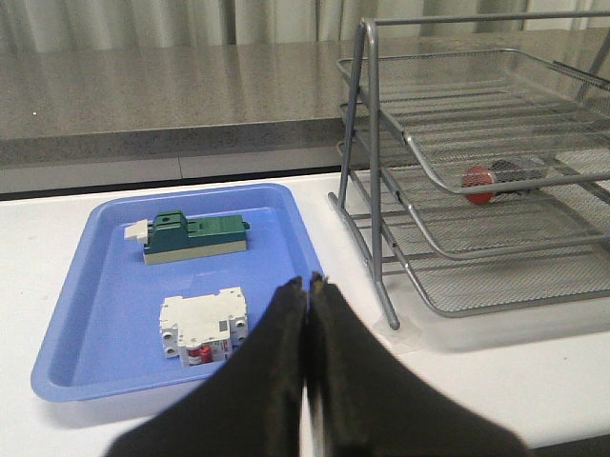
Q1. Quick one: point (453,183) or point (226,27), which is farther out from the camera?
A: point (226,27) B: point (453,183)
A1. A: point (226,27)

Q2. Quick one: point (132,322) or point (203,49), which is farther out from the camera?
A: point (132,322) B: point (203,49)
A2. B: point (203,49)

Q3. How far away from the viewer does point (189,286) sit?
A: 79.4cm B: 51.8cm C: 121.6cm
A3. B: 51.8cm

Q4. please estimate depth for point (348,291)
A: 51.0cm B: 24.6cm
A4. A: 51.0cm

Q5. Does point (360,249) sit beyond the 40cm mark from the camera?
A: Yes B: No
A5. A: Yes

